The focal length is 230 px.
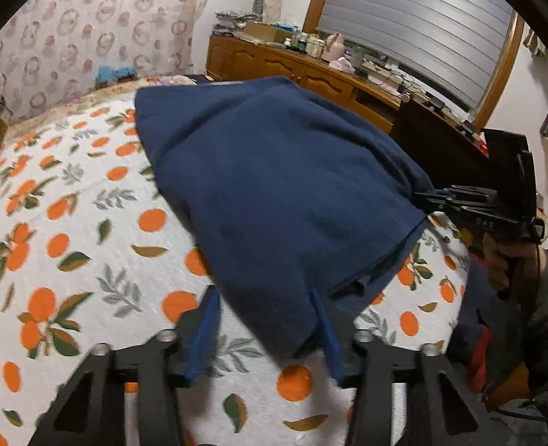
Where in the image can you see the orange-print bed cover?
(61, 246)

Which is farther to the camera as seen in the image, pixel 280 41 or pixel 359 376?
pixel 280 41

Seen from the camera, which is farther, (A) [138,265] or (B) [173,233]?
(B) [173,233]

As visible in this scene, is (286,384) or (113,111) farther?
(113,111)

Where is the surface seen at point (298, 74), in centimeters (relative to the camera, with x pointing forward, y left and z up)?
(124.4, -15.9, 92.4)

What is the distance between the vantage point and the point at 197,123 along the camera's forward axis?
0.187 m

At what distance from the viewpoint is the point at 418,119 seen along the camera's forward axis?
1.958 feet

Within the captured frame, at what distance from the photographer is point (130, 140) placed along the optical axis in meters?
0.203

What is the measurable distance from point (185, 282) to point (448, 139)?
30.61 inches

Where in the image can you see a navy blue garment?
(271, 192)

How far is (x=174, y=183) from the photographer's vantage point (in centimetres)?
15.5

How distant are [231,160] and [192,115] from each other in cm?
8.0

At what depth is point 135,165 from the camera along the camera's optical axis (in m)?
0.181

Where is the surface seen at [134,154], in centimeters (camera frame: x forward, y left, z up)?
(19.0, 13.3, 6.7)

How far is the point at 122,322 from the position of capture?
10.0cm

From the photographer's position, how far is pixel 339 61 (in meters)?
1.095

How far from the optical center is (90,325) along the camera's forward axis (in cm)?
9.2

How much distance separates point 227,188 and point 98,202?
0.110 metres

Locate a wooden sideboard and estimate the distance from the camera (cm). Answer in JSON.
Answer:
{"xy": [308, 75], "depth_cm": 120.0}

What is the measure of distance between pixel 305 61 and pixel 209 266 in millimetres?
1461
